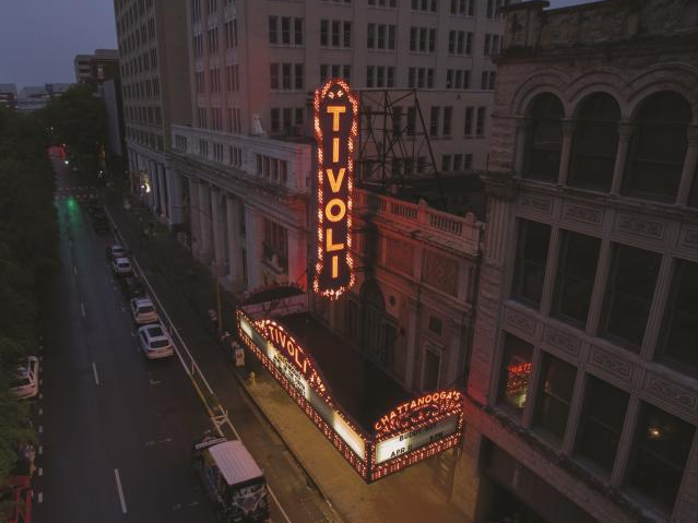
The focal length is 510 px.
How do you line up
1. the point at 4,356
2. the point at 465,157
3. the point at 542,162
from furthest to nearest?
the point at 465,157 > the point at 4,356 > the point at 542,162

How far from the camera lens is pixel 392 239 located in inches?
868

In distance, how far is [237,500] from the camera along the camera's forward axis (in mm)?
18709

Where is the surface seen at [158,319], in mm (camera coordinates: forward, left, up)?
(36669, 14102, -4291)

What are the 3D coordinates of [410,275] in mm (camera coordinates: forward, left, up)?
(21405, -2514, -600)

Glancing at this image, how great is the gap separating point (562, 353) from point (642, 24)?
8.74m

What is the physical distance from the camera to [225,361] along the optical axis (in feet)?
106

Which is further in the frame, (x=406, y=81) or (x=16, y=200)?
(x=406, y=81)

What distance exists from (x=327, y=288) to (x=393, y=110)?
14045 mm

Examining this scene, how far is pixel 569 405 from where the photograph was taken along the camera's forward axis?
1567 centimetres

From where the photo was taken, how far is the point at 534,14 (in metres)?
14.7

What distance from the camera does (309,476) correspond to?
22.5 m

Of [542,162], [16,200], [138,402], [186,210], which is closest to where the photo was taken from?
[542,162]

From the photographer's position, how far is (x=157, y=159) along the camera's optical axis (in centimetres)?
6547

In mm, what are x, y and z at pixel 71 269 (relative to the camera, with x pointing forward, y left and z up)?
(48975, 27754, -762)

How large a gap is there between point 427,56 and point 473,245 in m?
31.6

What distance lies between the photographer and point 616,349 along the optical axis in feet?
45.6

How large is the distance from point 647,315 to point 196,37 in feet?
150

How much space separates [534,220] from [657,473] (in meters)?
7.47

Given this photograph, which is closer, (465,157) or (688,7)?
(688,7)

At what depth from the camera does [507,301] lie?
16841 mm

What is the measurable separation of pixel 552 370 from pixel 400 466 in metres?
6.05

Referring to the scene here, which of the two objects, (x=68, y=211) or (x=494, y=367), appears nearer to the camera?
(x=494, y=367)
